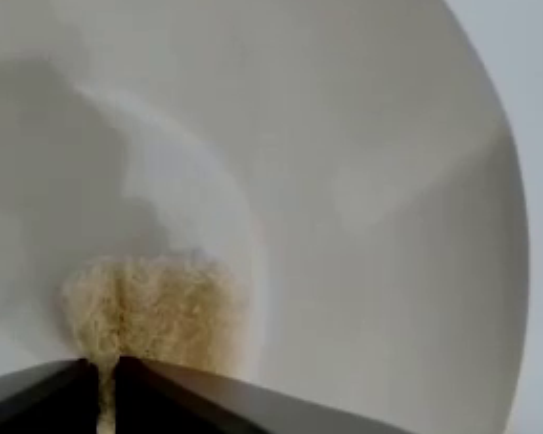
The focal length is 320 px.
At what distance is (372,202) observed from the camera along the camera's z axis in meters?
0.14

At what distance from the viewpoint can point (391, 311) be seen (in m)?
0.15

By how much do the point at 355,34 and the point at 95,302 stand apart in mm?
131

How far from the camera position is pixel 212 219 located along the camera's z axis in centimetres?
11.9

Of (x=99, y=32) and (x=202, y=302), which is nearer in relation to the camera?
(x=99, y=32)

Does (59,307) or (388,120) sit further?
(388,120)

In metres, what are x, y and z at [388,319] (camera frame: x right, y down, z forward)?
(0.053, 0.044, 0.148)

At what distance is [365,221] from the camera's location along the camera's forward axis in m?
0.14

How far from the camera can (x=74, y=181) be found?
91 millimetres

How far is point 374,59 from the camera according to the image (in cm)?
11.2

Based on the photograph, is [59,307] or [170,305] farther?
[170,305]

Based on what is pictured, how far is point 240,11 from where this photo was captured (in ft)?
0.35

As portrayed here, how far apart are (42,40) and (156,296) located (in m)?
0.10

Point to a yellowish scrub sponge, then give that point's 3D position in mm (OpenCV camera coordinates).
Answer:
(154, 313), at (-42, 38, 114)

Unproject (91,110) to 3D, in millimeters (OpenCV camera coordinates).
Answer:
(-57, -37, 91)

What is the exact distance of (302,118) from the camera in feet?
0.41

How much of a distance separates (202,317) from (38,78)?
0.11 m
